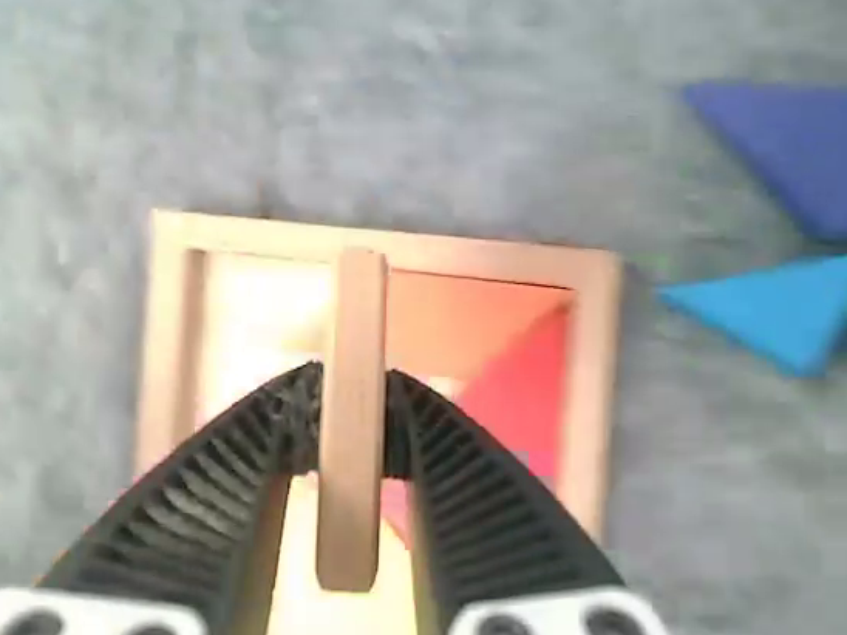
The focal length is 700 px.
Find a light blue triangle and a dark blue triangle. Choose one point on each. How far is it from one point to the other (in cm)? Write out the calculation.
Light blue triangle: pixel (782, 305), depth ≈ 15.7 cm
Dark blue triangle: pixel (799, 141), depth ≈ 15.8 cm
Offset in the image plane ≈ 3.7 cm
Depth offset = 15.8 - 15.7 = 0.1 cm
Straight-line distance = sqrt(offset in the image plane^2 + depth offset^2) = sqrt(3.7^2 + 0.1^2) = 3.7 cm
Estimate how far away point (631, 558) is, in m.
0.174
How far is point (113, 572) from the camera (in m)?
0.080
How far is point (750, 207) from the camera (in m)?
0.169
